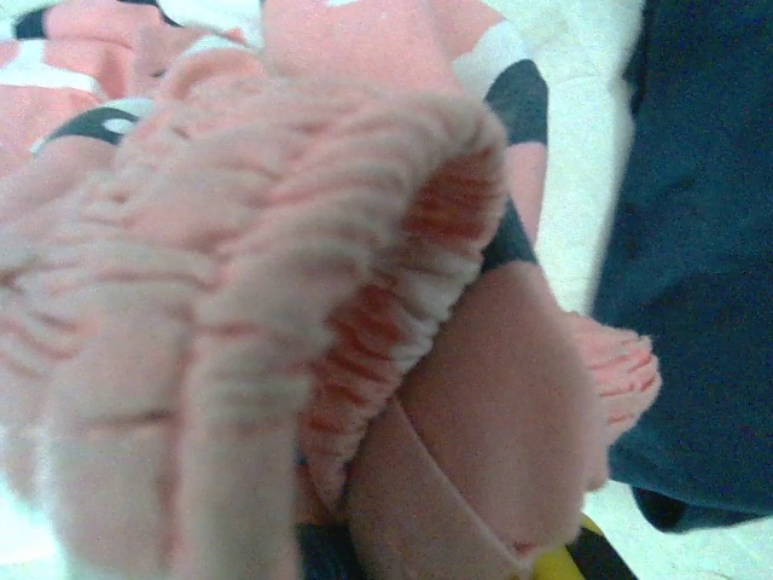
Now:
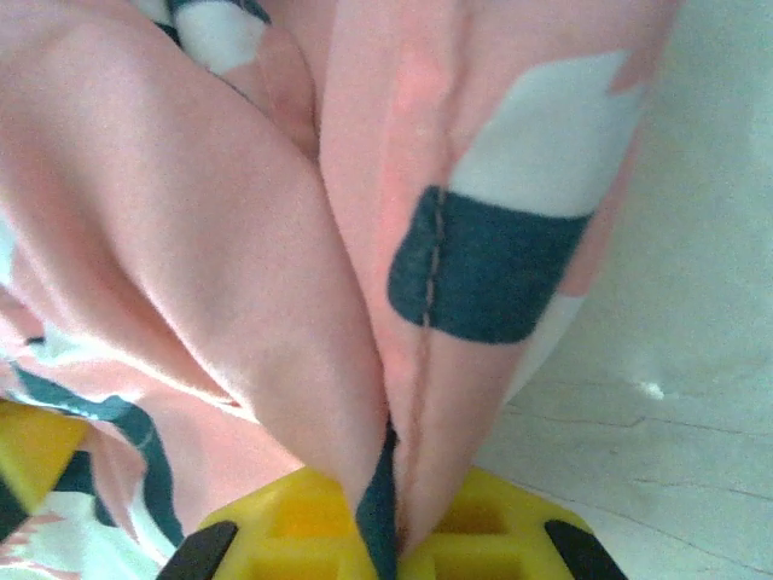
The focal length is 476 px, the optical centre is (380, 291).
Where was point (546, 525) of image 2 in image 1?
on the gripper
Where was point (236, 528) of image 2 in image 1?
on the gripper
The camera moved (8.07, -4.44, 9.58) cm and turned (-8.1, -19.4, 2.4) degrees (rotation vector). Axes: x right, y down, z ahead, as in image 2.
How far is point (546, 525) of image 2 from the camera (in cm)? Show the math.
Same point in image 1: it moves with the camera, so can't triangulate
Depth ≈ 6.1 cm
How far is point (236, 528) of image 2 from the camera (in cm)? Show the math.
Same point in image 1: it moves with the camera, so can't triangulate
Depth ≈ 6.2 cm
